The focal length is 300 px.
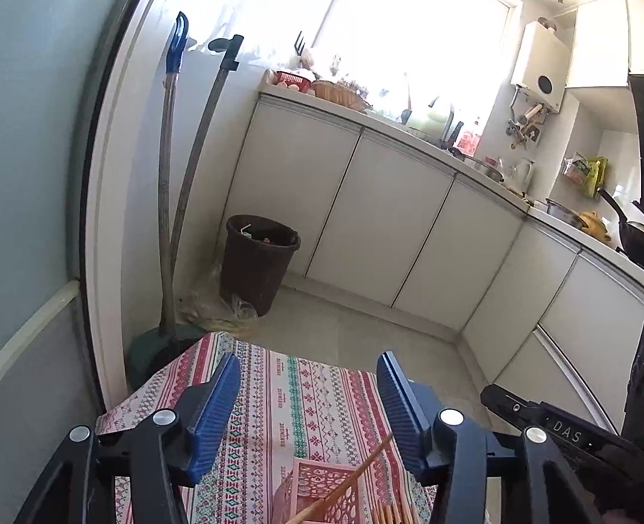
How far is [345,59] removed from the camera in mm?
1456

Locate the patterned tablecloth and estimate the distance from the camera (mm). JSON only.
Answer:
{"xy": [311, 396], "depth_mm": 471}

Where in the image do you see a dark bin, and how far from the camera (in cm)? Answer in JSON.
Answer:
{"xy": [262, 259], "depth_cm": 93.2}

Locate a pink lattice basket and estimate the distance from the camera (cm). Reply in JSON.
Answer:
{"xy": [331, 480], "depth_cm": 26.7}

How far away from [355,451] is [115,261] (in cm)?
42.6

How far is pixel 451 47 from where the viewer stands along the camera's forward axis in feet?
4.429

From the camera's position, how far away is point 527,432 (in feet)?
0.214

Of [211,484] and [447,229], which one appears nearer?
[211,484]

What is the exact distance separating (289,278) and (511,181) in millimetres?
1284

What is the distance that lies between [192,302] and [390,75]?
1541mm

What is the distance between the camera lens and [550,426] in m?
0.112

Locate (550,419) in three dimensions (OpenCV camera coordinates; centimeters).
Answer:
(13.0, 8.4, 11.6)

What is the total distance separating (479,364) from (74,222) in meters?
1.378

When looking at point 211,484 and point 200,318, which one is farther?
point 200,318

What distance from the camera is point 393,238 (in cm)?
118.3

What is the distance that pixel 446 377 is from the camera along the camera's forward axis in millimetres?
1124

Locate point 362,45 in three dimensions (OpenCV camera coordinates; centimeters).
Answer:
(24.4, -126.3, 142.0)

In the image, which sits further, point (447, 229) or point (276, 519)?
point (447, 229)

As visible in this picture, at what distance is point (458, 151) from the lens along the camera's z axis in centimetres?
129.5

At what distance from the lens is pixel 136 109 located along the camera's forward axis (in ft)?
0.780
